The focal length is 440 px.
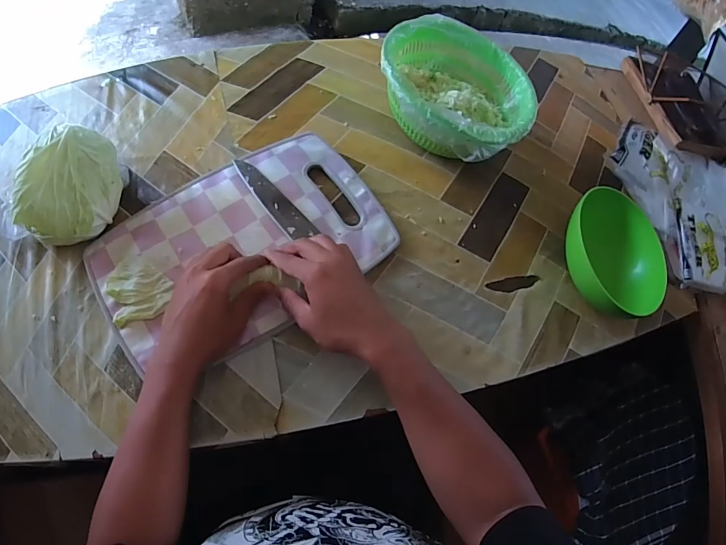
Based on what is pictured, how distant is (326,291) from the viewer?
1.373 feet

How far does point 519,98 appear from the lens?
1.977 ft

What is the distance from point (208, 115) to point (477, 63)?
0.421 metres

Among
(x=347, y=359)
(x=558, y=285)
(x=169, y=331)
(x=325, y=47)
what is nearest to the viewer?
(x=169, y=331)

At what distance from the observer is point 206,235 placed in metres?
0.512

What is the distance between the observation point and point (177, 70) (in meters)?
0.616

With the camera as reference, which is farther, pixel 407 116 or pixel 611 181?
pixel 611 181

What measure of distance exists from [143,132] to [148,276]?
0.796 feet

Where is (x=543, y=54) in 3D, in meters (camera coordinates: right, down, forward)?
(0.427, -0.471, 0.838)

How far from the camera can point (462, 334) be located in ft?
1.794

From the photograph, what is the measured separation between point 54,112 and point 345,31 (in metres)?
2.196

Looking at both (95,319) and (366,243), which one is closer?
(95,319)

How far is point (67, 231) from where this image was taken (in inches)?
16.83

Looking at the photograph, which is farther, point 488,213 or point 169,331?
point 488,213

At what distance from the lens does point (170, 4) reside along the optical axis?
80.82 inches

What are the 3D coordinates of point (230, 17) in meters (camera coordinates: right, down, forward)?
(-0.597, -1.323, 1.920)

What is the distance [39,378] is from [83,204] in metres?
0.218

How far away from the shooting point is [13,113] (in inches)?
20.90

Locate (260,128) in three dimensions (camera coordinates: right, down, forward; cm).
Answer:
(-13.9, -20.8, 59.8)

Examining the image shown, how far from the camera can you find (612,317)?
61.6 cm

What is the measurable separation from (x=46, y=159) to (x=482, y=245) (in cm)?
57.1

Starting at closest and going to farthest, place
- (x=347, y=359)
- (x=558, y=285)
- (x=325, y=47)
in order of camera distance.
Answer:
(x=347, y=359), (x=558, y=285), (x=325, y=47)

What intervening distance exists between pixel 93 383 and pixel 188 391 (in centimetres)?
13.6
